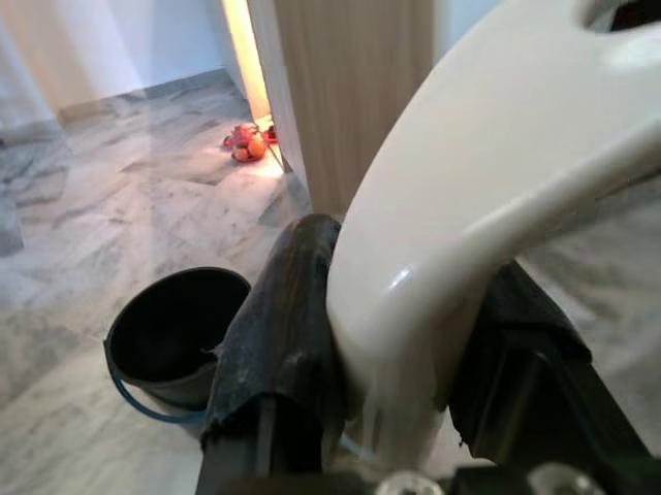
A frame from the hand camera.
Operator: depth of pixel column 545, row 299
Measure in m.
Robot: Depth: 0.072 meters.
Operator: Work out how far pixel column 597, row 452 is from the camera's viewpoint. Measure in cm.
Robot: Somewhere near 6.2 centimeters.
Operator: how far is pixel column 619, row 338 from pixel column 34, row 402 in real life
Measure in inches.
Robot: 53.0 inches or so.
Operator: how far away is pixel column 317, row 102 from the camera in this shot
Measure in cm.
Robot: Approximately 118.1 centimeters.
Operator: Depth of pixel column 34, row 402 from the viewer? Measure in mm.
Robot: I'd estimate 996 millimeters.
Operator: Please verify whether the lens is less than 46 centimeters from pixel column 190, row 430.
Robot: nope
